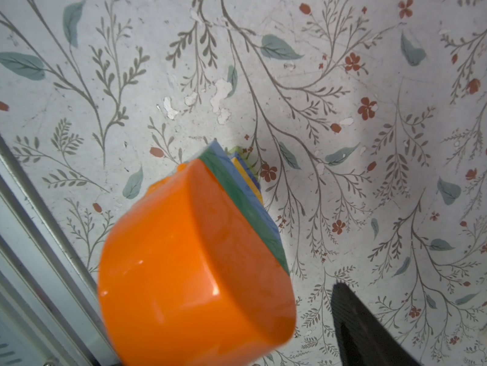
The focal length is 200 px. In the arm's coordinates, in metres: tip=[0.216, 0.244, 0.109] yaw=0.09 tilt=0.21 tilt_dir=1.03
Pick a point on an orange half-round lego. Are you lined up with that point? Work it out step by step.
Orange half-round lego: pixel (196, 291)
Going straight down, the gripper lands at: (256, 205)
Offset right in the image ≈ -0.023 m
Offset up in the image ≈ 0.038 m, after correcting for the viewing angle (in raw pixels, the point is below the landing spot)
Image right, in the arm's axes = (cos(yaw), sin(yaw)) = (cos(0.09), sin(0.09)) = (0.996, 0.090)
Image up, in the arm's axes = (-sin(yaw), cos(yaw)) = (-0.090, 0.996)
Move = offset right · image right + offset up · image up = -0.023 · (0.996, 0.090) + 0.038 · (-0.090, 0.996) = (-0.026, 0.036) m
Goal = tip + move = (0.216, 0.244) + (-0.026, 0.036) = (0.190, 0.280) m
Length of the move = √((-0.026)² + 0.036²) = 0.044 m
Lined up (within 0.02 m)? 0.044 ≥ 0.02, so no
